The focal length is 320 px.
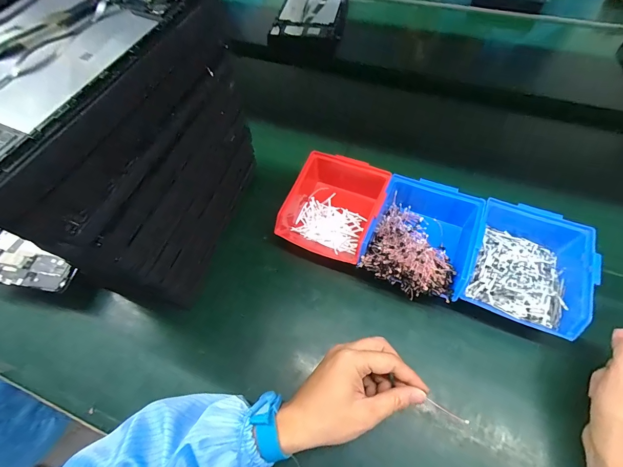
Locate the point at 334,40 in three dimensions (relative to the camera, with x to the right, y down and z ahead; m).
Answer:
(0.050, -0.415, 0.687)

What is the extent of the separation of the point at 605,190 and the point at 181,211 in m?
0.896

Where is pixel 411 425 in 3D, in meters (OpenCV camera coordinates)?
(0.107, 0.206, 0.342)

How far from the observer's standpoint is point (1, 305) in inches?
17.12

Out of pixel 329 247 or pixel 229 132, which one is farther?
pixel 329 247

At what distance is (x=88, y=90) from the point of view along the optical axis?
7.91 inches

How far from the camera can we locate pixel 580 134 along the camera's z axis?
29.23 inches

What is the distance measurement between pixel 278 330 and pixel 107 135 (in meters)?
0.282

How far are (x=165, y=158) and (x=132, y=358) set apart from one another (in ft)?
0.791

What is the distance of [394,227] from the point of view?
43.3 cm

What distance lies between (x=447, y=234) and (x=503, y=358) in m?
0.166

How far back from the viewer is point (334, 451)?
1.076 feet

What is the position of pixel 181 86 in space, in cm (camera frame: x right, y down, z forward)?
(-10.7, -12.1, 26.4)

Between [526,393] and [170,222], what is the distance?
16.53 inches

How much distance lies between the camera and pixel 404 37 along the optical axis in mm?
1002

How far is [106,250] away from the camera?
0.839 feet

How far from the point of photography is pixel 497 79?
1056 mm

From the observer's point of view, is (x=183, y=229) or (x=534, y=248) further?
(x=534, y=248)

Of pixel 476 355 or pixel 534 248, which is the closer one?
pixel 476 355

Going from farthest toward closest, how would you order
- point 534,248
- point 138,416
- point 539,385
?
point 534,248
point 539,385
point 138,416

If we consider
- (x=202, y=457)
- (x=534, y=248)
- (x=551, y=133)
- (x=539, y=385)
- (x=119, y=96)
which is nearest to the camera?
(x=119, y=96)

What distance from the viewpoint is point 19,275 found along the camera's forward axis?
411 mm

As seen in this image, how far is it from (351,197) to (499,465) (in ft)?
1.164
